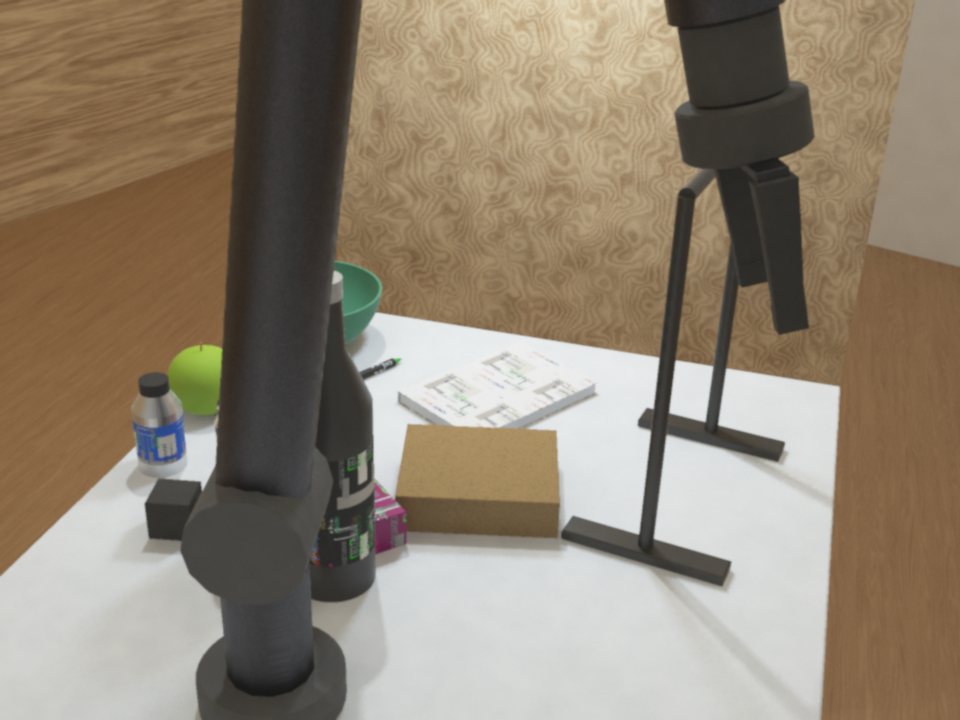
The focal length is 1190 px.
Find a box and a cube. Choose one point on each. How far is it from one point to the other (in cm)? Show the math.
Box: at (480, 481), depth ≈ 116.3 cm
Cube: at (170, 507), depth ≈ 111.4 cm
Offset in the image plane ≈ 29.1 cm
Depth offset = 116.3 − 111.4 = 4.9 cm
Total distance = √(offset in the image plane² + depth offset²) = √(29.1² + 4.9²) = 29.5 cm
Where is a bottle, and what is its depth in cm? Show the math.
Position in the image: (158, 427)
Opposite edges: (133, 427), (183, 422)
Span in pixels = √((183 − 133)² + (427 − 422)²) = 50 px
Actual span ≈ 5.0 cm
Depth = focal length × actual span / span in pixels = 1190 × 5.0 / 50 = 119.0 cm
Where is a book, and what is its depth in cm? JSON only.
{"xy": [498, 390], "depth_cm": 137.4}
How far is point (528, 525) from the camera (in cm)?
114.7
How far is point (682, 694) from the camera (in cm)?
97.4
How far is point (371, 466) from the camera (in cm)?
102.6
